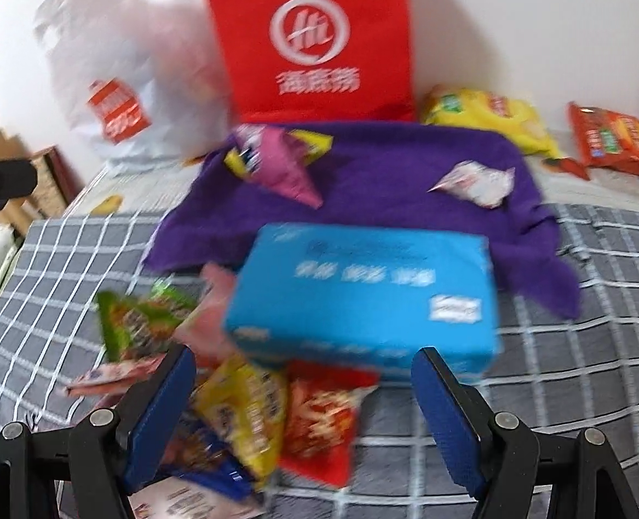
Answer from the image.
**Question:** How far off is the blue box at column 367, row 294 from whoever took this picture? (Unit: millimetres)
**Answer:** 183 millimetres

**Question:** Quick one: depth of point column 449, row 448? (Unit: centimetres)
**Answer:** 7.7 centimetres

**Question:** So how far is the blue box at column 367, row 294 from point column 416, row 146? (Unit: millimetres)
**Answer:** 257 millimetres

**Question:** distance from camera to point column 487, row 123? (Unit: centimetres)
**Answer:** 35.7 centimetres

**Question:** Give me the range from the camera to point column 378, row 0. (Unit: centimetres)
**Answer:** 26.7 centimetres

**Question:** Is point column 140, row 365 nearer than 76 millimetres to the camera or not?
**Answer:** no

